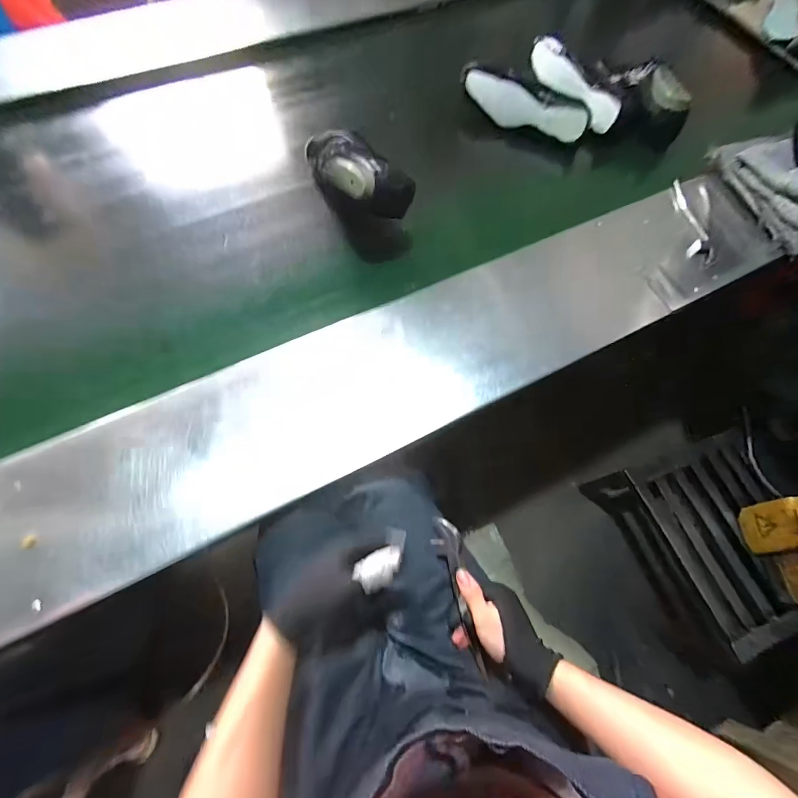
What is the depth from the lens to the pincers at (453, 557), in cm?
50.5
